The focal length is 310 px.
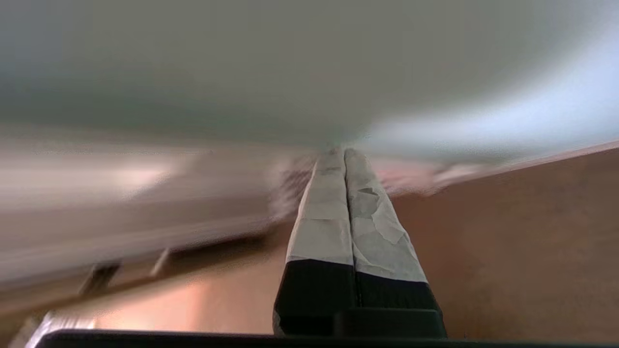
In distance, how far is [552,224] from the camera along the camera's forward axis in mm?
676

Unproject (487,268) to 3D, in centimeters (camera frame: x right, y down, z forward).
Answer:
(43.1, 22.6, 75.2)

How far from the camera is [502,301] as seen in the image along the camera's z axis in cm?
73.1

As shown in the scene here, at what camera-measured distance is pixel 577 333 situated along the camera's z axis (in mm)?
649

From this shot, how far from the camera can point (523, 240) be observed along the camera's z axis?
0.709m

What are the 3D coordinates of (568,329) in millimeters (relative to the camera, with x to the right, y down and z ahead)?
(553, 330, 656)

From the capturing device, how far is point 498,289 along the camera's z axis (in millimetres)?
736

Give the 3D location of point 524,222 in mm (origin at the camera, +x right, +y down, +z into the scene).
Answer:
(493, 109, 710)

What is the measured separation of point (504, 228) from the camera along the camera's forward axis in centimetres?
73.4

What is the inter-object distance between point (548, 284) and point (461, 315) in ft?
0.689

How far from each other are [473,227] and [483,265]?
0.092 metres

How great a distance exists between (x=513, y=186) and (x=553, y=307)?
10.74 inches

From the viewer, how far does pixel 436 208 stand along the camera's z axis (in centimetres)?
83.2

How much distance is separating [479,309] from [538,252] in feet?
0.646

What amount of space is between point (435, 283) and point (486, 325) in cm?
14.2

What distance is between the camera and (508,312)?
0.721 metres

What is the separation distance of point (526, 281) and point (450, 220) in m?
0.208

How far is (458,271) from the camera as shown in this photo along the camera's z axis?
0.792 metres
